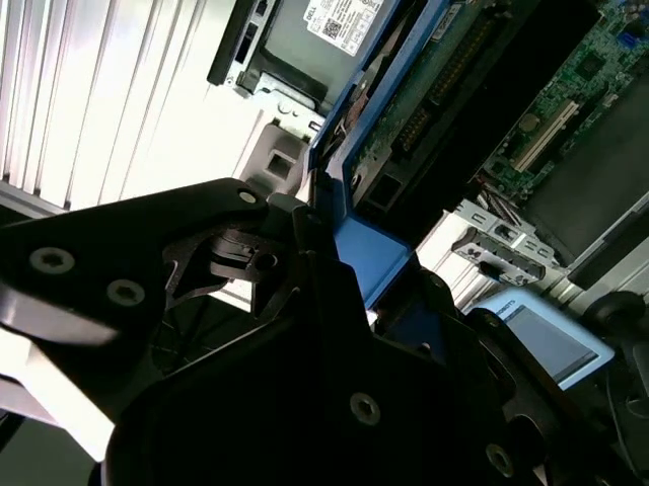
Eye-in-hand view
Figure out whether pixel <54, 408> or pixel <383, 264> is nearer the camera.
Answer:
Pixel <54, 408>
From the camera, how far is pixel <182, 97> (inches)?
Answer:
17.9 inches
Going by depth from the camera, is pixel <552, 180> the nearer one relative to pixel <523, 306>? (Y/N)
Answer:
Y
